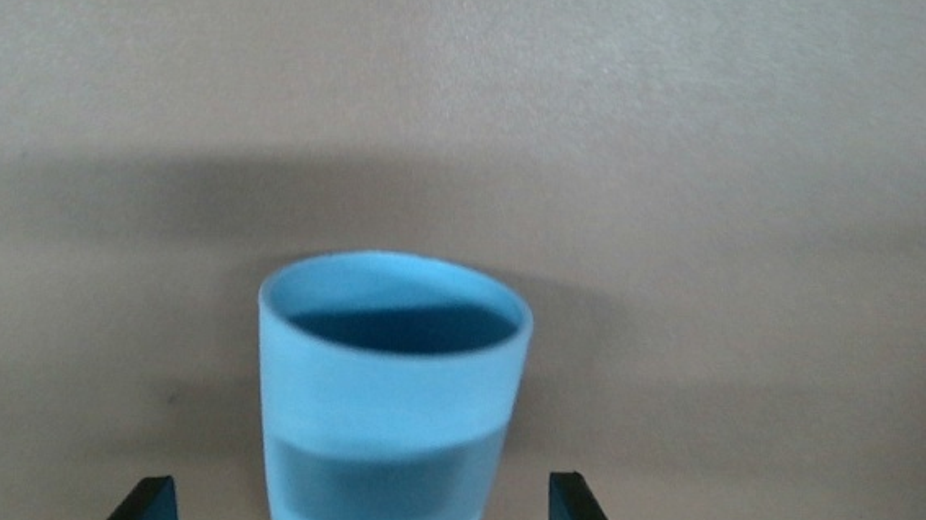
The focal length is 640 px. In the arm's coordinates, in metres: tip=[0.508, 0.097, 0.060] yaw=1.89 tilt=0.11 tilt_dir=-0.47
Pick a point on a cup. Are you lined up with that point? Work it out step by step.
Cup: at (391, 421)
Spot straight below the gripper: (364, 489)
Gap right in the picture ~ 0.008 m
Gap up in the picture ~ 0.022 m
Picture right, in the arm's axes = (cos(yaw), sin(yaw)) = (cos(1.89), sin(1.89)) = (-0.314, 0.949)
Picture up, in the arm's axes = (-sin(yaw), cos(yaw)) = (-0.949, -0.314)
Move = gap right * picture right + gap up * picture up = 0.008 * (-0.314, 0.949) + 0.022 * (-0.949, -0.314) = (-0.023, 0.001) m
Target = tip + move = (0.508, 0.097) + (-0.023, 0.001) = (0.485, 0.098) m
Length of the move = sqrt((-0.023)**2 + 0.001**2) = 0.023 m
Lined up (within 0.02 m)? 0.023 >= 0.02, so no
